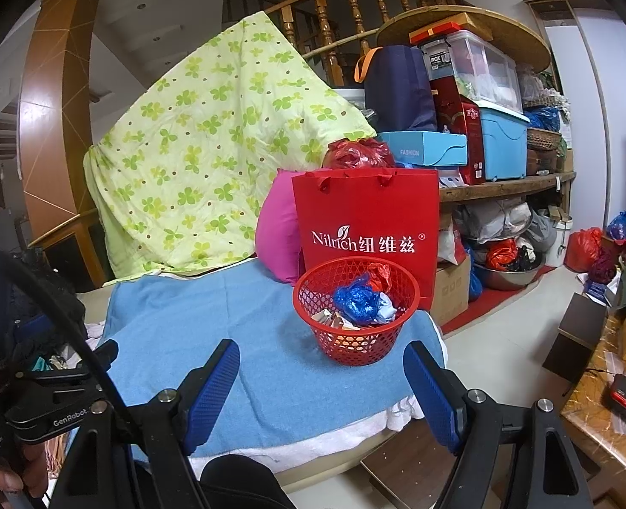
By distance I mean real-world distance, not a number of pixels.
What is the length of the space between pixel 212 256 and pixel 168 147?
2.102ft

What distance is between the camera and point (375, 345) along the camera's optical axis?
1.433 ft

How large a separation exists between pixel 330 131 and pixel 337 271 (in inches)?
21.16

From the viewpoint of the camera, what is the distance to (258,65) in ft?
3.405

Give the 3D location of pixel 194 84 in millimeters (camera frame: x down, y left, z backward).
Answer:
(-926, 641, -1087)

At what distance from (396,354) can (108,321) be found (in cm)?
98.8

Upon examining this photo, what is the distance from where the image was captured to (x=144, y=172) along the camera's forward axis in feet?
3.658

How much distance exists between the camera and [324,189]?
1.862 feet

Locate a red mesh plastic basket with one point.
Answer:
(356,311)

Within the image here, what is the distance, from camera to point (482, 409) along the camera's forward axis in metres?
0.066

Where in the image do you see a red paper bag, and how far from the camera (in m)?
(368, 230), 0.558 m

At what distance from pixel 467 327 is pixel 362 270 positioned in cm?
81.5

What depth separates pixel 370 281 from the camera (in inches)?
20.62

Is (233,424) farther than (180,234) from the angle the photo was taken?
No

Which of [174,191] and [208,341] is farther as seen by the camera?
[174,191]

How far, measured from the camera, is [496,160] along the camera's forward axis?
0.837 meters

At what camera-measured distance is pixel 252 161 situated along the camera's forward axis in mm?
1118

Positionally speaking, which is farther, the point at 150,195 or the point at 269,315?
the point at 150,195

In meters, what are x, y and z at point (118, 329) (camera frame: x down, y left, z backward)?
(0.259, 0.718, -0.736)
